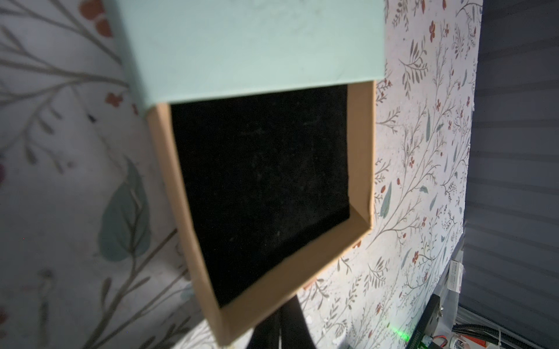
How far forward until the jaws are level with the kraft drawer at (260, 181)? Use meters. 0.009 m along the approach axis.
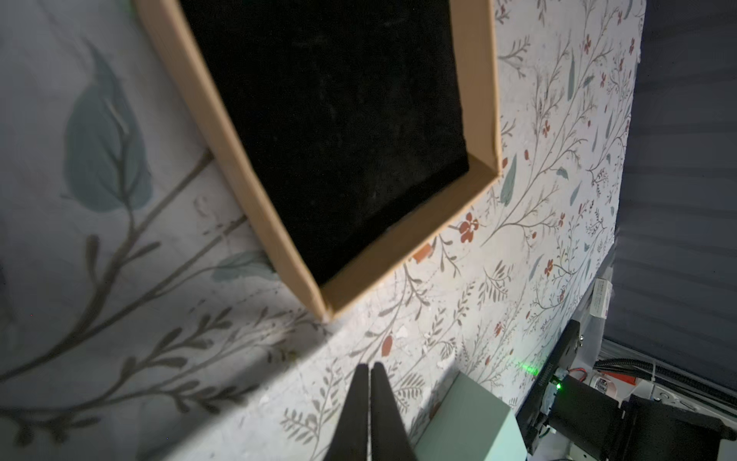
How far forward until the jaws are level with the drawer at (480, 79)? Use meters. 0.040 m along the approach axis.
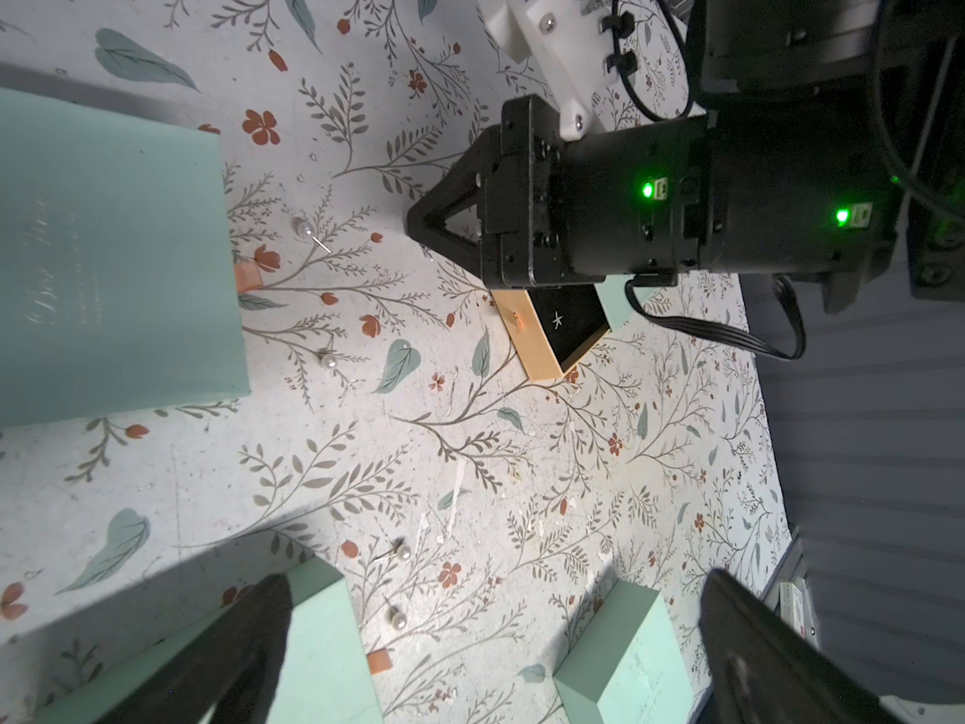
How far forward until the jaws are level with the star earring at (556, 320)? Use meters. 0.193 m along the approach axis.
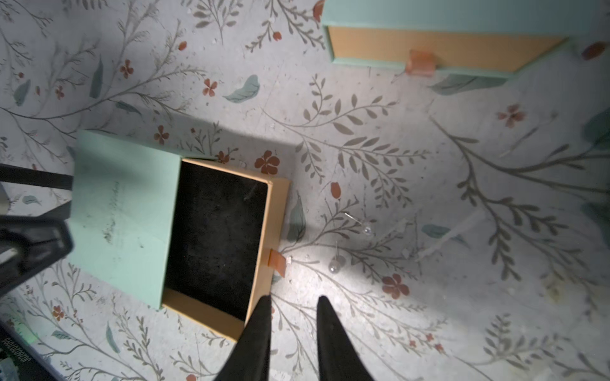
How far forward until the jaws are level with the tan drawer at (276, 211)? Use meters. 0.042 m along the approach axis.
